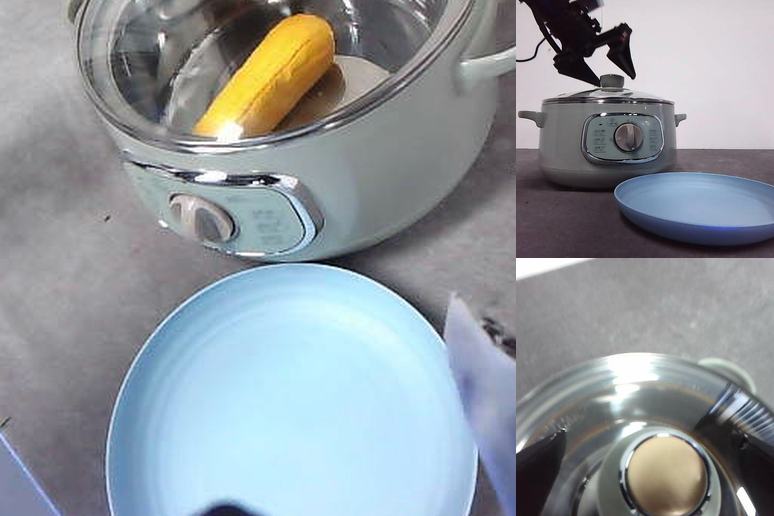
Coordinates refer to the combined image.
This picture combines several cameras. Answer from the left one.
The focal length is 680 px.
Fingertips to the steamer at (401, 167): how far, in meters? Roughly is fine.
0.25 m

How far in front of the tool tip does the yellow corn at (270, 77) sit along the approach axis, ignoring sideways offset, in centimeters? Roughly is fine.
31 cm

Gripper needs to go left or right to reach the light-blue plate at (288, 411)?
right

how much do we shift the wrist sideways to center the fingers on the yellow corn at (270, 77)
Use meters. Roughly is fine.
right: 0.03 m

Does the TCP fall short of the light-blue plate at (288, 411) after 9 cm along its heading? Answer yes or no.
yes

